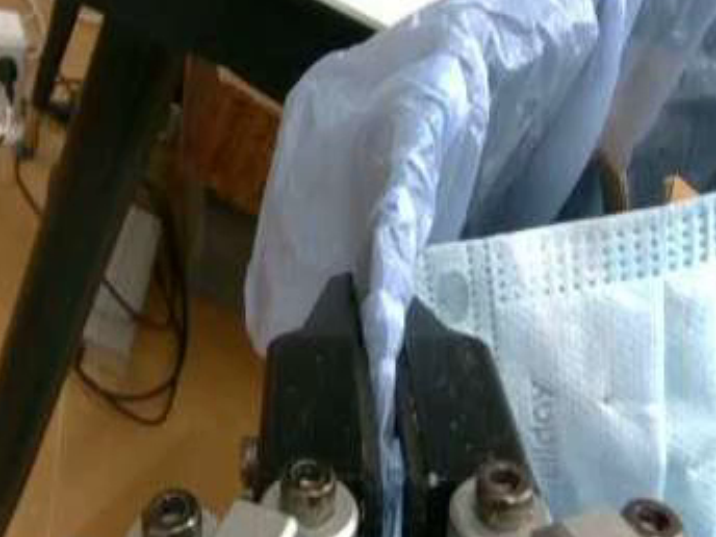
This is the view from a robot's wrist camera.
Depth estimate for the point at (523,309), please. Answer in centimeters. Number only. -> 13.8
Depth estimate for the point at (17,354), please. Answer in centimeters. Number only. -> 42.0
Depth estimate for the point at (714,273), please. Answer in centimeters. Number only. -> 14.0
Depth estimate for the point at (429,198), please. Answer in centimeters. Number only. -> 12.6
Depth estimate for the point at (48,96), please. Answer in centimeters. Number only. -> 111.7
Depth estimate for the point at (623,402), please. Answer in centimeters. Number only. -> 14.0
